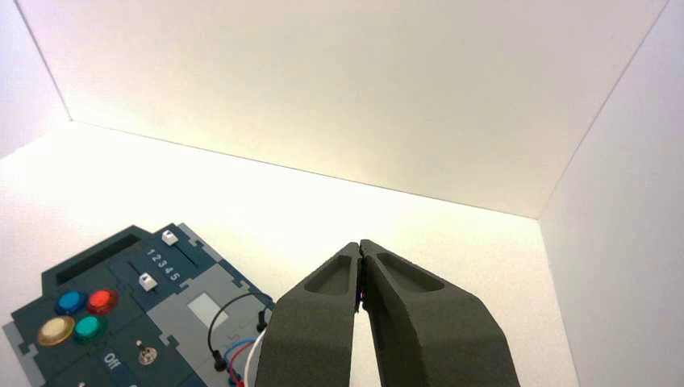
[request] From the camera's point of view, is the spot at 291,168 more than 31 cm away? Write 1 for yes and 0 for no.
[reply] 1
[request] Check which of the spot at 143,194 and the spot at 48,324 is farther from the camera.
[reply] The spot at 143,194
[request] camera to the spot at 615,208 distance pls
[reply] 45.0 cm
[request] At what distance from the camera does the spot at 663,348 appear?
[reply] 34.0 cm
